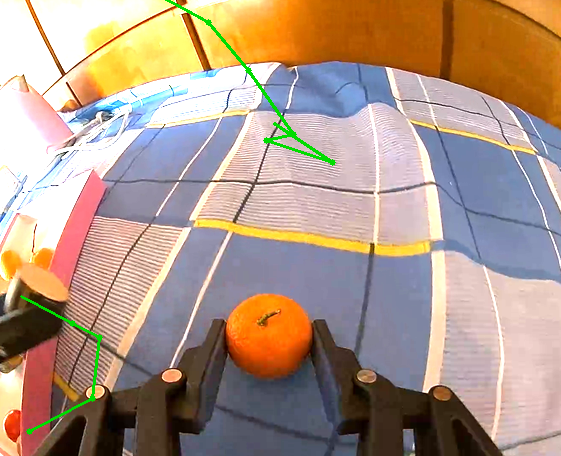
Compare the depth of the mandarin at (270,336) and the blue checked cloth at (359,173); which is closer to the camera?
mandarin
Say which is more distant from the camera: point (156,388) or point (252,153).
point (252,153)
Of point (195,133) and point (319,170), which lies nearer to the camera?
point (319,170)
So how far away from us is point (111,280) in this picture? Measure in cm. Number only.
17
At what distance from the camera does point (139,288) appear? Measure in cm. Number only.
16
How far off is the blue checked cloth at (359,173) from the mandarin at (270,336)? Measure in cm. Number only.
14
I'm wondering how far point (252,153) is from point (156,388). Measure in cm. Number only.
21
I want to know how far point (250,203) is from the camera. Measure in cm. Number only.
19
